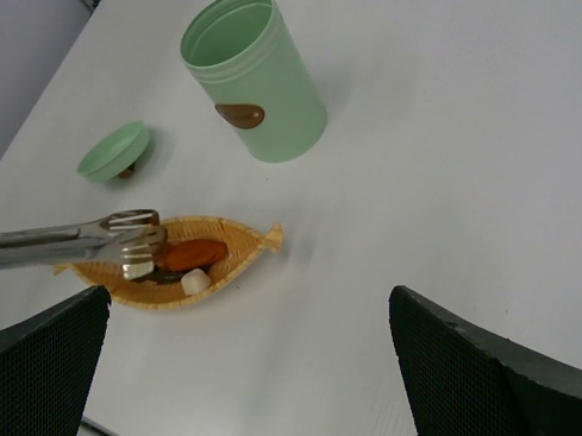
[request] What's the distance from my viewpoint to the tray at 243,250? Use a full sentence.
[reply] The tray at 243,250 lies at roughly 474 millimetres from the camera.
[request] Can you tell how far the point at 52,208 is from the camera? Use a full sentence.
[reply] The camera sees the point at 52,208 at a depth of 667 millimetres.
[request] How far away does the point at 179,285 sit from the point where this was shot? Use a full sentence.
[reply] The depth at the point at 179,285 is 496 millimetres.
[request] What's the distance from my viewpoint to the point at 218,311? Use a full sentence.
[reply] From the lens, the point at 218,311 is about 480 millimetres away.
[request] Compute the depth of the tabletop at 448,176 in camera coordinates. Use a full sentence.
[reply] The camera sees the tabletop at 448,176 at a depth of 459 millimetres.
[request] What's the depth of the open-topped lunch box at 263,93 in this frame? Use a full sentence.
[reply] Looking through the camera, the open-topped lunch box at 263,93 is about 457 millimetres away.
